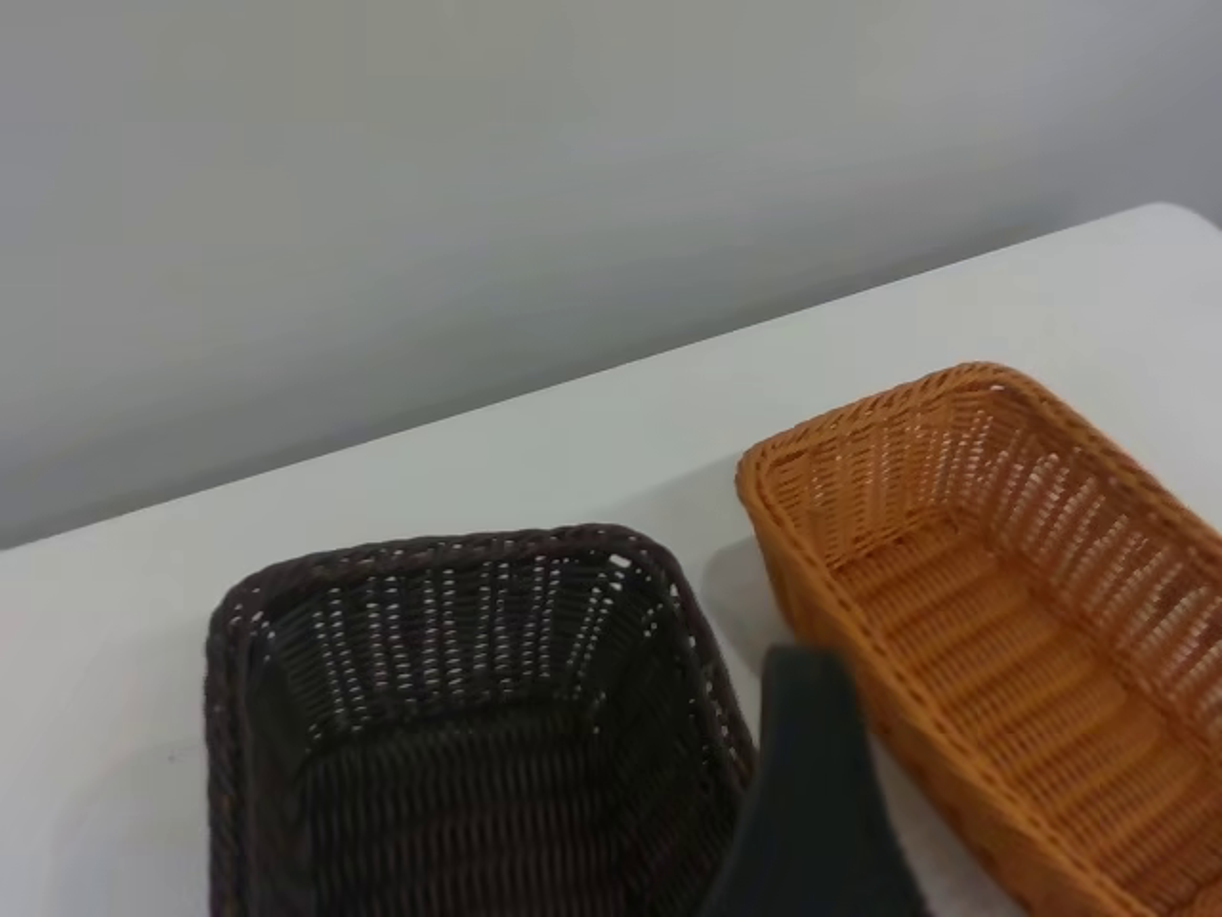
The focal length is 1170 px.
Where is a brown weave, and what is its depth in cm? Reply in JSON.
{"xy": [478, 725], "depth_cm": 56.2}
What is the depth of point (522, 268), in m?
0.763
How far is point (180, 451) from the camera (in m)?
0.732
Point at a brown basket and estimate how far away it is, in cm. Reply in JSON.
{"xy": [1016, 593], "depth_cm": 65.7}
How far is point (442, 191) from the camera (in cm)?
68.7
